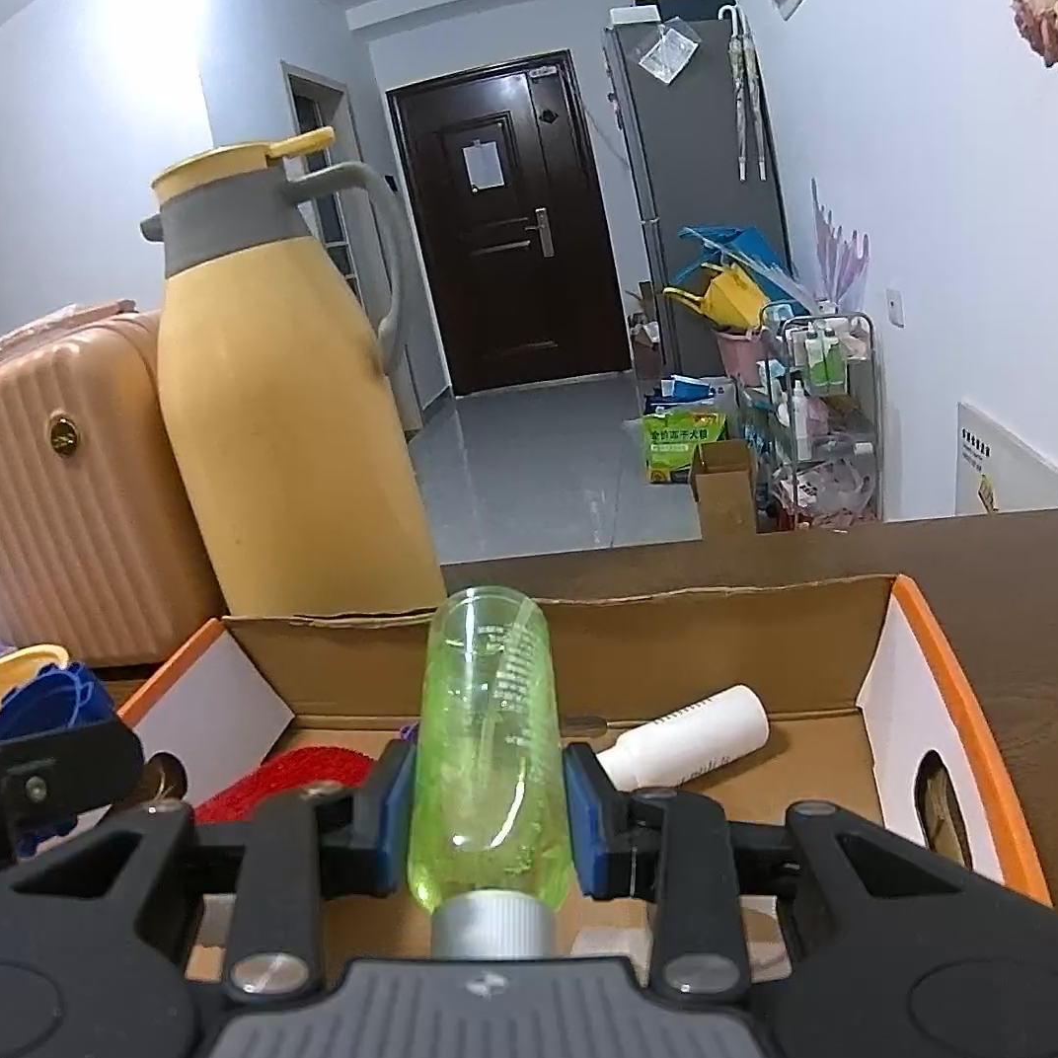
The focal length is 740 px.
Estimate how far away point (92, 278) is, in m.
2.47
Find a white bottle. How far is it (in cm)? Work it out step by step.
Position in the image: (690, 734)
Opposite edges: (672, 712), (699, 776)
Size in pixels = sqrt((699 - 672)^2 + (776 - 712)^2) = 69 px
Physical size: about 2.8 cm
Distance = focal length * physical size / size in pixels = 740 * 2.8 / 69 = 30.0 cm
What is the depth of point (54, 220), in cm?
236.6
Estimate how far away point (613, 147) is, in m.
3.68
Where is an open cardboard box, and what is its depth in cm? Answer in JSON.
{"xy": [971, 742], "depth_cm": 17.9}
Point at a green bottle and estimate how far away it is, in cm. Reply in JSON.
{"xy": [490, 753], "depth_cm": 12.7}
